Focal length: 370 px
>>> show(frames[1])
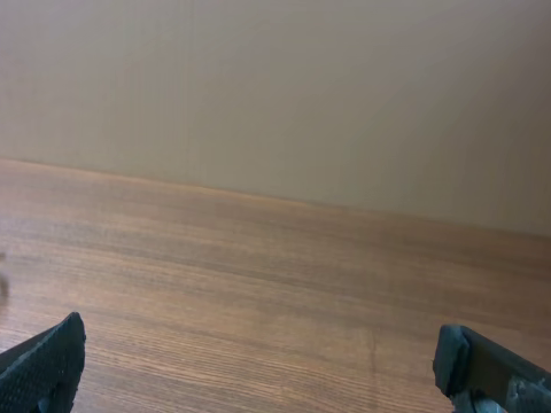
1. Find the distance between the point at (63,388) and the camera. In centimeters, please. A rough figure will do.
about 8 cm
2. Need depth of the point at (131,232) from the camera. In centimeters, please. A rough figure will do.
about 49 cm
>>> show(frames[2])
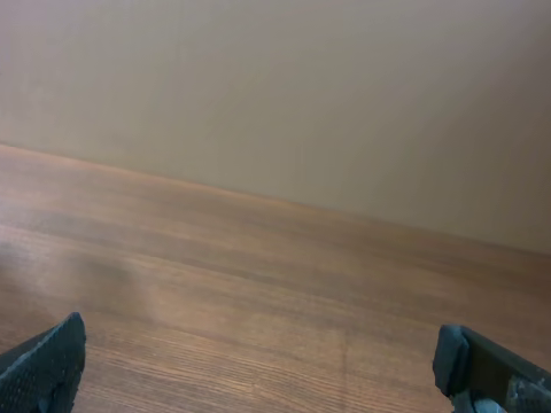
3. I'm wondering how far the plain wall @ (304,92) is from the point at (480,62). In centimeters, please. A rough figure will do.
about 25 cm
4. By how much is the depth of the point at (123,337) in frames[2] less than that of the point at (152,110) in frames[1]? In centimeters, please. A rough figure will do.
29 cm
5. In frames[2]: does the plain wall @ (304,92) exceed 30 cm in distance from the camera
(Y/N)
Y
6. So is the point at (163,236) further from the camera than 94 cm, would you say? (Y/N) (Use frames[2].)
N
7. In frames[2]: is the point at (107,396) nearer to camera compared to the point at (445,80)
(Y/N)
Y
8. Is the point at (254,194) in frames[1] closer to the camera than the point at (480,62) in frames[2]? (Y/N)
N
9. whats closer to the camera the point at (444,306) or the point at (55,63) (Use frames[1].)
the point at (444,306)
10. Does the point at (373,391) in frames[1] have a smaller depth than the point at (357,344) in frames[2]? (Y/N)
Y
